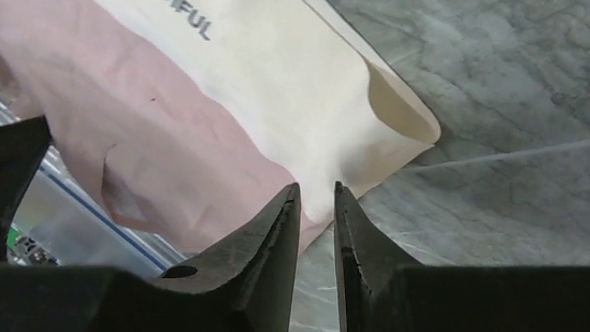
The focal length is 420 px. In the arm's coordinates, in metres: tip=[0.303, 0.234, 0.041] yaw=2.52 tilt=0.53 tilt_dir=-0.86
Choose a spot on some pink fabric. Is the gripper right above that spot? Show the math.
Pink fabric: at (158, 154)
Spot straight below the gripper: (345, 155)
Gap right in the picture ~ -0.121 m
Gap up in the picture ~ -0.057 m
Picture right, in the arm's axes = (cos(yaw), sin(yaw)) = (cos(2.52), sin(2.52)) = (-0.813, 0.582)
Picture up, in the arm's axes = (-sin(yaw), cos(yaw)) = (-0.582, -0.813)
Move = gap right * picture right + gap up * picture up = -0.121 * (-0.813, 0.582) + (-0.057) * (-0.582, -0.813) = (0.132, -0.024) m
Target = tip + move = (0.303, 0.234) + (0.132, -0.024) = (0.435, 0.210) m
Length of the move = sqrt(0.132**2 + (-0.024)**2) = 0.134 m
Lined up (within 0.02 m)? 0.134 >= 0.02, so no
